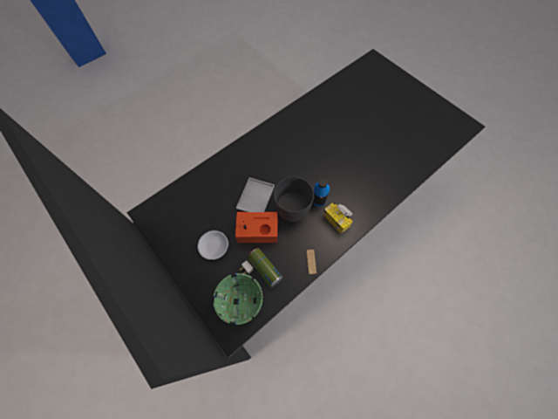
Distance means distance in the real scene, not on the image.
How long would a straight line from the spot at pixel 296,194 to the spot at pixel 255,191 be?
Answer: 6.4 inches
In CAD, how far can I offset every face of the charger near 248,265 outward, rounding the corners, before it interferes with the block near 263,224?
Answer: 2.9 inches
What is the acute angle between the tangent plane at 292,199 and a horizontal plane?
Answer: 0 deg
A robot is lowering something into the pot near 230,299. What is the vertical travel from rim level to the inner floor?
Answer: 2.6 inches
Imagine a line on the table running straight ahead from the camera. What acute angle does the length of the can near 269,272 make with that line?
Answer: 39 deg
